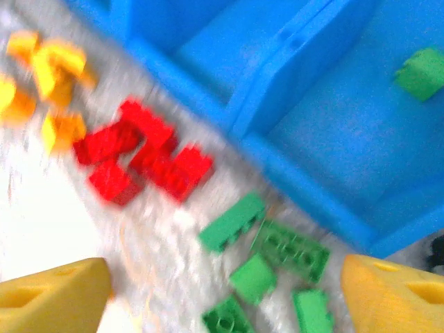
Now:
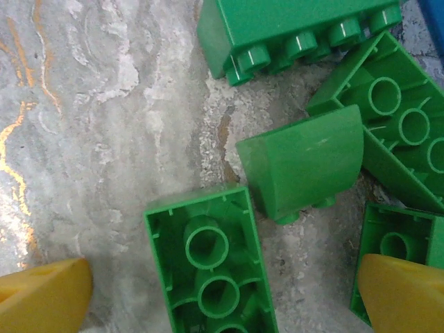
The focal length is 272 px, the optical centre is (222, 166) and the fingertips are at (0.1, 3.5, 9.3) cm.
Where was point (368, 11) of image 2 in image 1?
[251, 219]
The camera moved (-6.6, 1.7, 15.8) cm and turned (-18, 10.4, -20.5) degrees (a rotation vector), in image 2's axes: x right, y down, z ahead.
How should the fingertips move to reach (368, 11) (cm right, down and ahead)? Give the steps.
Match in image 1: (251, 219)
Lens distortion: small
Corrected for the turn = (251, 219) rotated by (18, -10.4, 20.5) degrees = (197, 132)
Parallax in x = 197 - 368 = -171 px
Pixels from centre = 197 - 222 = -25 px
Depth = (focal length × move right - pixels from centre × move ahead) / parallax = (272 × (-6.6) - (-25) × 15.8) / (-171) = (-1795.2 - (-395)) / (-171) = -1400.2 / (-171) = 8.2 cm
Right of the camera = (x - centre x) × depth / focal length = (368 - 222) × 8.2 / 272 = 4.4 cm
Down from the camera = (y - centre y) × depth / focal length = (11 - 166) × 8.2 / 272 = -4.7 cm
Offset = (right, down, depth) - fingertips = (4.4, -4.7, 8.2) - (0.1, 3.5, 9.3) = (4.3, -8.2, -1.1) cm
Between the fingers? no
